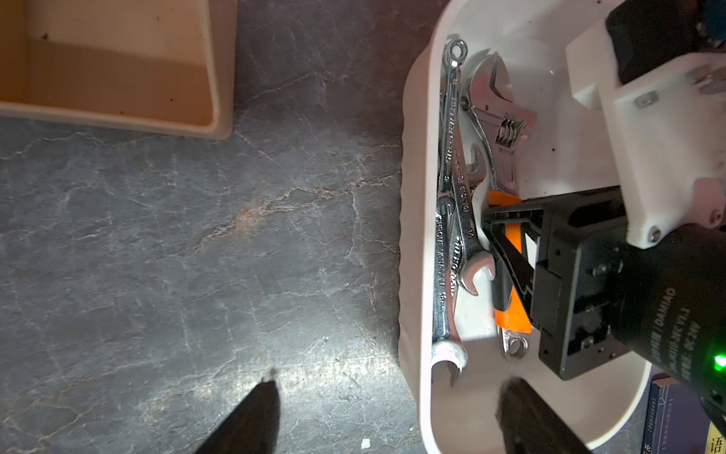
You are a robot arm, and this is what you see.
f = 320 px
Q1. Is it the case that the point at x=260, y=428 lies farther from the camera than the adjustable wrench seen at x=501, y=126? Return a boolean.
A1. false

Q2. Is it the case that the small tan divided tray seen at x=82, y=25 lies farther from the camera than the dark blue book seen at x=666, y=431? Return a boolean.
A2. false

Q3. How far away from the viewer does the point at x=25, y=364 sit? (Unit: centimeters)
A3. 17.5

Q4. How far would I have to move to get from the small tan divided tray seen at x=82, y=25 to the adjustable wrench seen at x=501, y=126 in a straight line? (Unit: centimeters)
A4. 23.3

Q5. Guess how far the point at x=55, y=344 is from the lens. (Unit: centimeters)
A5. 17.7

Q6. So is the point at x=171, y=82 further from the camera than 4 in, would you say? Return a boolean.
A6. true

